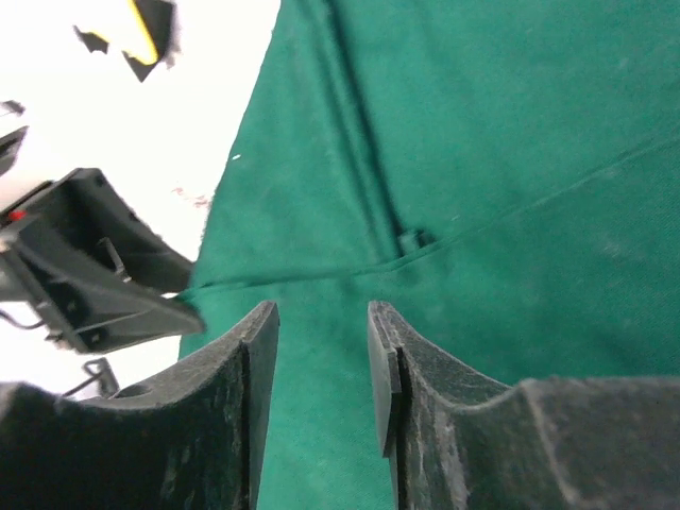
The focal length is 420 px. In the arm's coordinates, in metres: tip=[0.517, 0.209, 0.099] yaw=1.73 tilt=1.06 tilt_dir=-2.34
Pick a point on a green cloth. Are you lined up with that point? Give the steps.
Green cloth: at (461, 162)
Where the gripper would land if lowered straight down: (437, 283)
Error right in the image: about 0.012 m
Error up in the image: about 0.056 m
Image right, in the arm's axes = (cos(yaw), sin(yaw)) = (cos(1.73), sin(1.73)) = (-0.159, 0.987)
Image up, in the arm's axes = (-sin(yaw), cos(yaw)) = (-0.987, -0.159)
Move = error right * image right + error up * image up = 0.012 * (-0.159, 0.987) + 0.056 * (-0.987, -0.159) = (-0.057, 0.003) m
New position = tip + move = (0.517, 0.209) + (-0.057, 0.003) = (0.460, 0.212) m
Length of the move = sqrt((-0.057)^2 + 0.003^2) = 0.057 m
Lined up (within 0.02 m)? 0.057 >= 0.02, so no
